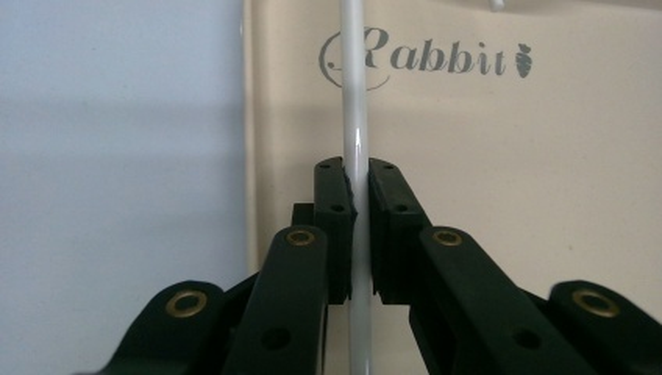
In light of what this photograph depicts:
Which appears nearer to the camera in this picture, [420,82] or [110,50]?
[110,50]

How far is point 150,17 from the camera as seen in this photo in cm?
12.5

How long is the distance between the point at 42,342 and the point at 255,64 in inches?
3.97

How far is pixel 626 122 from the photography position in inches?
6.22

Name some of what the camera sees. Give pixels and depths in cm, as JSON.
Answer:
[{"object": "thin white chopstick", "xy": [353, 117], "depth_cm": 10.3}]

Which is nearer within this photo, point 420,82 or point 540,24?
point 420,82

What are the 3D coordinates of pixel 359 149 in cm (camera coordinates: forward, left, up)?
(10.2, -0.9, 1.2)

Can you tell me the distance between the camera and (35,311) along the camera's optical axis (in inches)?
3.49

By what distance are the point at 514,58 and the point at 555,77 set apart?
22mm

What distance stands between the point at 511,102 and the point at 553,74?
0.032 meters

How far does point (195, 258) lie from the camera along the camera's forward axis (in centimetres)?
10.1

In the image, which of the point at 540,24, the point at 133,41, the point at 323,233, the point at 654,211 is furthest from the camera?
the point at 540,24

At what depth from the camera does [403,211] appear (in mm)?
77

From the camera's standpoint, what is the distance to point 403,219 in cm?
7.7

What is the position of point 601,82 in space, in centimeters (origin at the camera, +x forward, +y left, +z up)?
(16.2, -13.1, 5.1)

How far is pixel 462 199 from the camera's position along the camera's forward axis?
0.126m

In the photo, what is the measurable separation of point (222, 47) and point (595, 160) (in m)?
0.163

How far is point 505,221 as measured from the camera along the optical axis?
12.7 centimetres
